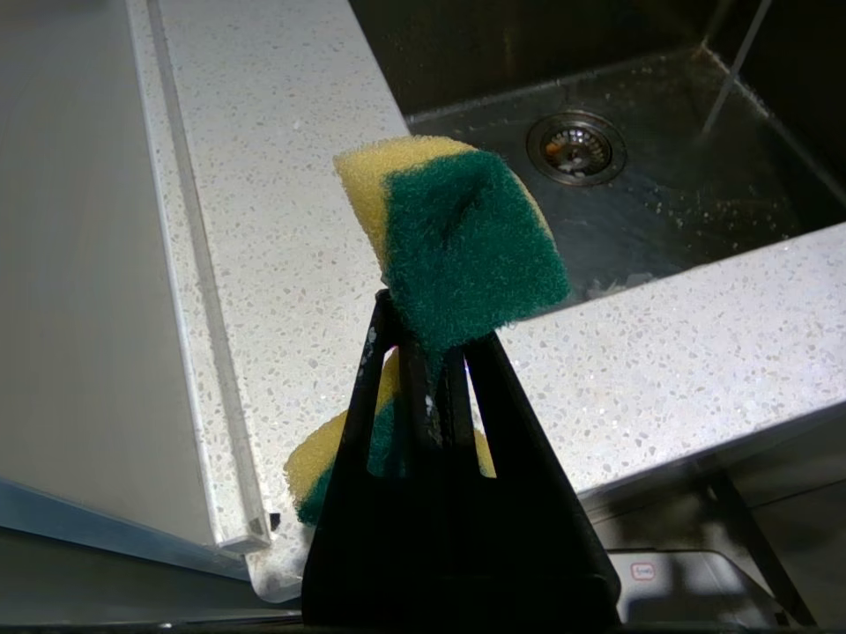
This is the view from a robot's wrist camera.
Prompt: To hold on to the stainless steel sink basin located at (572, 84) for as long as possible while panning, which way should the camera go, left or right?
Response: right

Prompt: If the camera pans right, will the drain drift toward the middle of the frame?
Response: yes

